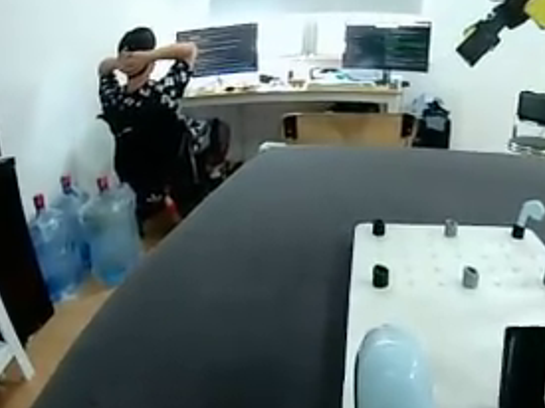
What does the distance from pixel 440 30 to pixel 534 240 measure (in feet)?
8.564

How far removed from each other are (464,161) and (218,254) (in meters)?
0.415

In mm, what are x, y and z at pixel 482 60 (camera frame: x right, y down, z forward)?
(1307, -1021, 2440)

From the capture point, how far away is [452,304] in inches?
9.17

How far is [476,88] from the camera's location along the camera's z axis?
2.499 m

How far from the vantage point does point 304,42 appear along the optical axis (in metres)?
2.737

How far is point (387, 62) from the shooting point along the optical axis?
245.9 centimetres

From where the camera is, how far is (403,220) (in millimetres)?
383

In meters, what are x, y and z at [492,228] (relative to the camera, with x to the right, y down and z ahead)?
(0.190, 0.019, 0.328)

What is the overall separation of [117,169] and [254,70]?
1094 mm

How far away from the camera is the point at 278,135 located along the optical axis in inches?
113.29

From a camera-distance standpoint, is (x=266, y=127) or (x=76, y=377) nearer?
(x=76, y=377)

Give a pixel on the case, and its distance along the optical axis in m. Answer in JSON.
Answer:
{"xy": [393, 399], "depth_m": 0.109}

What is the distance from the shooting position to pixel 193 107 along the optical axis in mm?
2732

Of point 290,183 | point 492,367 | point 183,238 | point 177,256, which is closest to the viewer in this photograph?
point 492,367

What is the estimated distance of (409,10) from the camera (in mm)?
2489

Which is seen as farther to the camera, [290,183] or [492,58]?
[492,58]

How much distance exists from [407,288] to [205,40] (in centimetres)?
274.9
